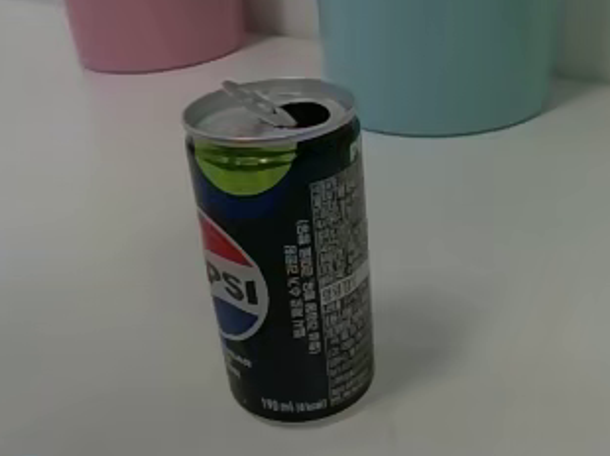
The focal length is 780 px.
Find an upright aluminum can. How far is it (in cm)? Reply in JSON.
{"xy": [282, 250], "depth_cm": 22.5}
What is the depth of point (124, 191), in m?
0.44
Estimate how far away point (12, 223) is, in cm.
41.6
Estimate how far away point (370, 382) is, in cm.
27.4
